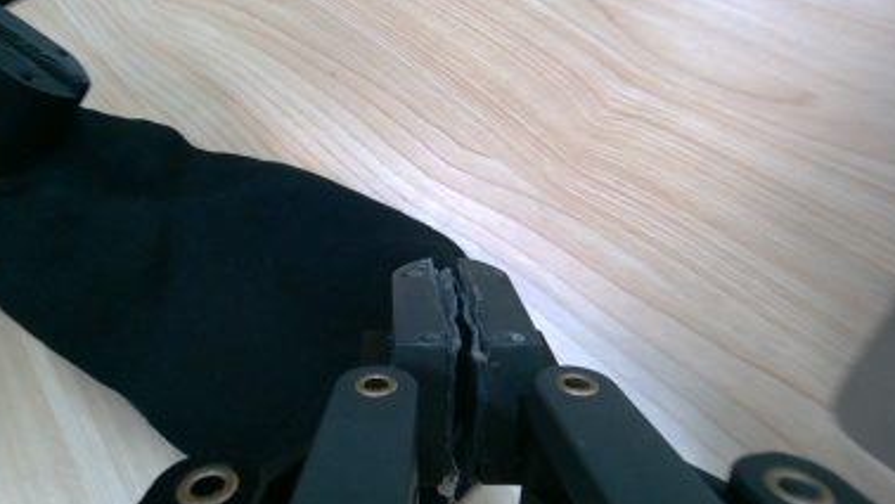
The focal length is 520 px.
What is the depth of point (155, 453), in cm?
16.0
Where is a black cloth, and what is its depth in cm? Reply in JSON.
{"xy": [190, 263], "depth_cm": 17.8}
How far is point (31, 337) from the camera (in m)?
0.191
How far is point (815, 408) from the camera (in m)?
0.134
